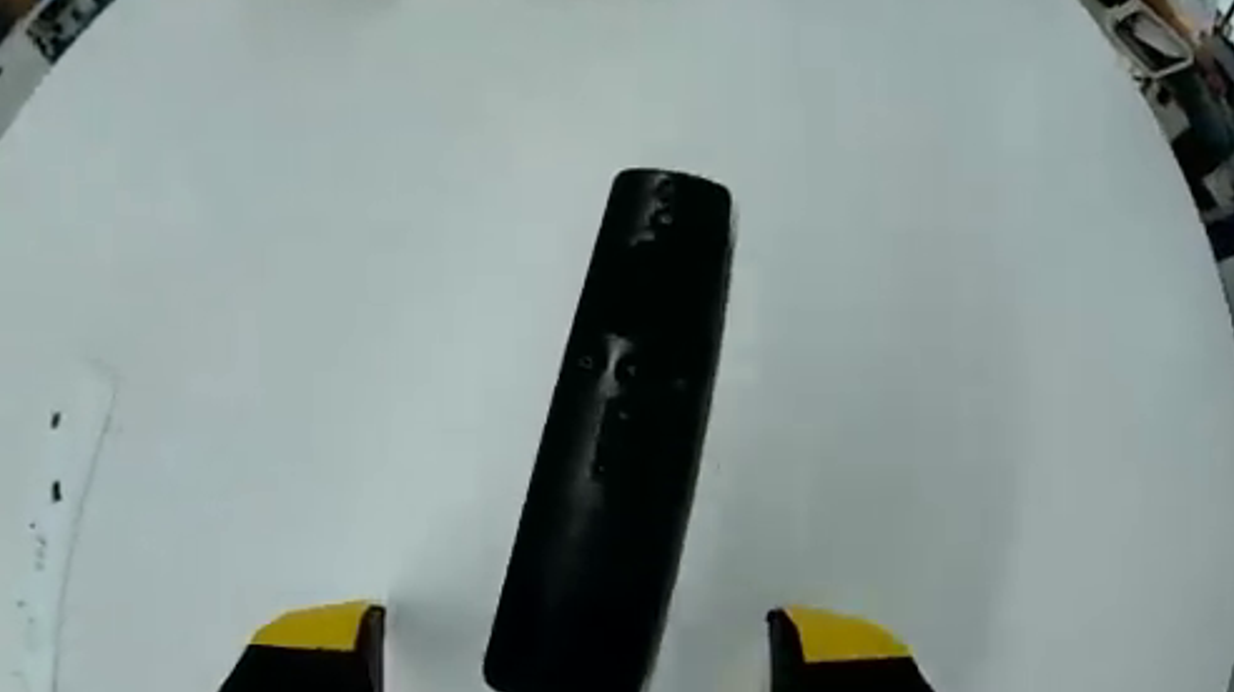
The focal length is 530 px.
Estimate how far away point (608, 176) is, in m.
0.173
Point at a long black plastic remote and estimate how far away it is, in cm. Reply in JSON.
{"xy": [588, 590], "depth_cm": 11.3}
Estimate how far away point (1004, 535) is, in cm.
12.0
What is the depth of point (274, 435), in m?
0.144
